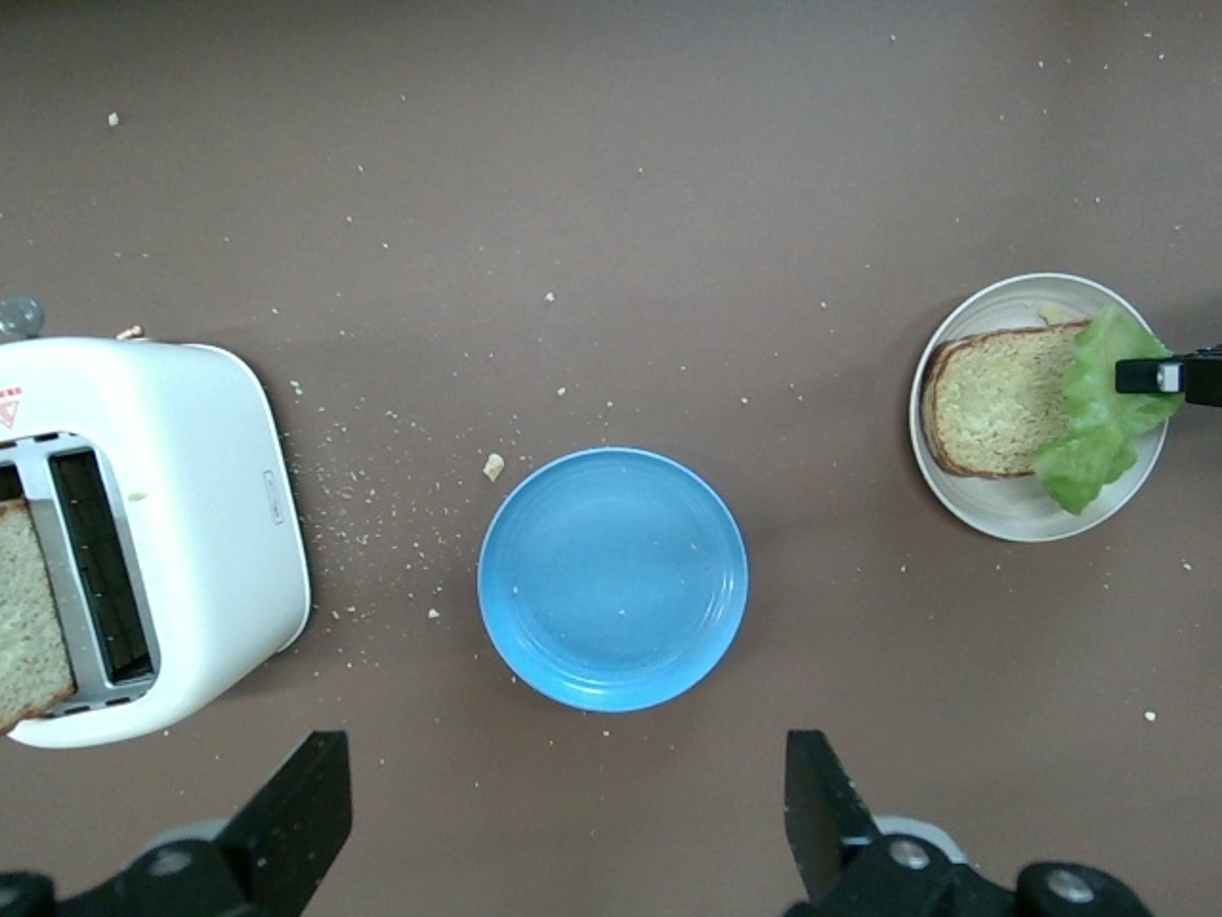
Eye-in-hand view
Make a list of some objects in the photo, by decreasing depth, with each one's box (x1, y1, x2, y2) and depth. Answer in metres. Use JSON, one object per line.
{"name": "white plate", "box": [909, 273, 1167, 543], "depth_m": 0.561}
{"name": "blue plate", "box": [477, 447, 748, 711], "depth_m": 0.559}
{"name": "bread slice", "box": [922, 321, 1086, 478], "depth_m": 0.540}
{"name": "white toaster", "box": [0, 338, 309, 747], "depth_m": 0.387}
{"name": "bread slice", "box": [0, 499, 74, 734], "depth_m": 0.376}

